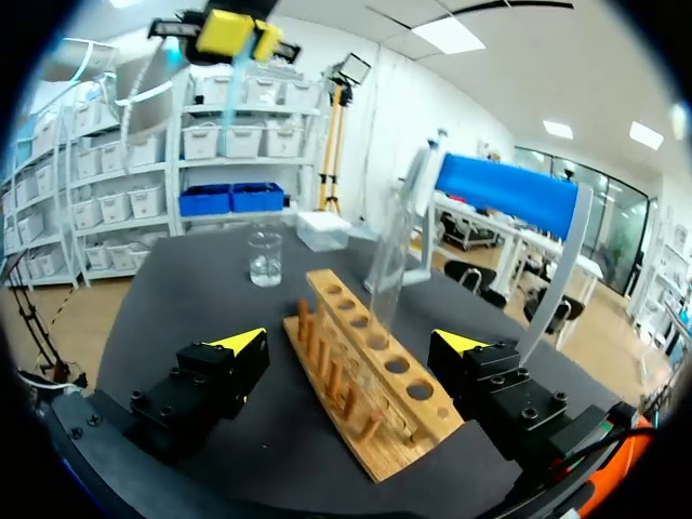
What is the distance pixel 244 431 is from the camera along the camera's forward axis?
152 mm

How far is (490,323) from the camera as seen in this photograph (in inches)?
13.91

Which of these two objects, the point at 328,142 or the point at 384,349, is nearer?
the point at 384,349

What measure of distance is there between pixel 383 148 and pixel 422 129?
767 mm

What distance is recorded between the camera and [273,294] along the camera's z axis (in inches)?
14.84

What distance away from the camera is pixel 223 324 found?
28.5cm

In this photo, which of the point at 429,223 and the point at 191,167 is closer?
the point at 429,223

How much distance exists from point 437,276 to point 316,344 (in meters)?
0.375

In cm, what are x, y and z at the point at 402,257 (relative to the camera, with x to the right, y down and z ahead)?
(3.6, 0.4, 15.5)

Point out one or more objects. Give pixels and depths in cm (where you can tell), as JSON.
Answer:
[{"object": "tip box", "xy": [321, 229], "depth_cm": 53.8}, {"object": "tube", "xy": [389, 260], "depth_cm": 15.5}, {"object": "beaker", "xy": [265, 257]}]

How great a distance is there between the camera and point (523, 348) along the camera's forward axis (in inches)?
7.41

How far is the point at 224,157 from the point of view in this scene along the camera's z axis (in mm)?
1387

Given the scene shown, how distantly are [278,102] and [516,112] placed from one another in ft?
13.611

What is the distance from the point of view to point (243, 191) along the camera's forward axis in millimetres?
1848

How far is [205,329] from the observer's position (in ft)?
0.877

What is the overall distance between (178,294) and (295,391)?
28.0 centimetres

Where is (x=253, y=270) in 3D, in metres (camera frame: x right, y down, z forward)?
(-0.173, 0.033, 0.381)

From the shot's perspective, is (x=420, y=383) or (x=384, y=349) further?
(x=384, y=349)
